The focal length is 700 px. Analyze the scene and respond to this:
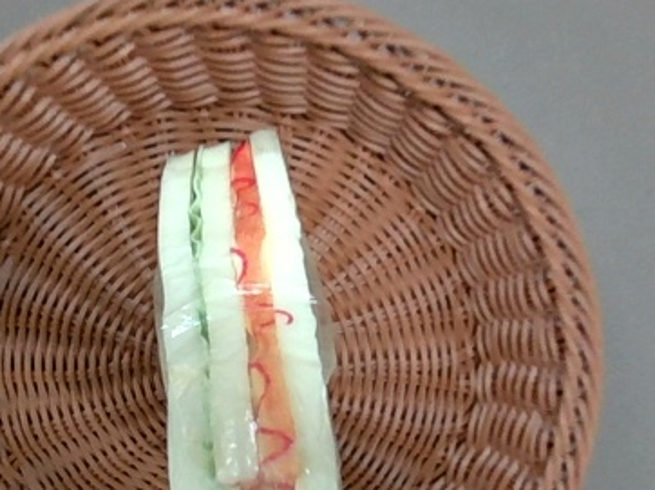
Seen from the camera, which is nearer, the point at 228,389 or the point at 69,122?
the point at 228,389

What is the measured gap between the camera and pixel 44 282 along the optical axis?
294mm

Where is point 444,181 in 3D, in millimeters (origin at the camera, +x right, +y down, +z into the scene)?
(46, -25, 288)

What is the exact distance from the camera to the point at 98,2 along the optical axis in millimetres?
250

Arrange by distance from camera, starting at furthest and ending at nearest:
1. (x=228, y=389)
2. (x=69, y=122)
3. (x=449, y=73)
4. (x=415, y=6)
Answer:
(x=415, y=6) > (x=69, y=122) > (x=449, y=73) > (x=228, y=389)

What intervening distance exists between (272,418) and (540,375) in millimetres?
130

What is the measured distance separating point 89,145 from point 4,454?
0.142 meters

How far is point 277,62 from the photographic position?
0.895 ft

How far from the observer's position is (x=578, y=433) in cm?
26.9

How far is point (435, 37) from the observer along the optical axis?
318 millimetres

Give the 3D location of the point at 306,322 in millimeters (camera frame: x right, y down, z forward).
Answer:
(-7, 24, 217)

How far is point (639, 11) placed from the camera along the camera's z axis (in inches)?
12.76

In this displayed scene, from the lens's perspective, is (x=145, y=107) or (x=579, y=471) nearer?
(x=579, y=471)

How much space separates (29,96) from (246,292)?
11.6cm

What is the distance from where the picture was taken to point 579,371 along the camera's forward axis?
0.266 metres

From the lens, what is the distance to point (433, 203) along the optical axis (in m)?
0.302

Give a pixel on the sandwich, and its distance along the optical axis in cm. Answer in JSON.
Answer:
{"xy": [243, 348], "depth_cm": 21.0}

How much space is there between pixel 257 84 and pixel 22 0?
11.1 centimetres
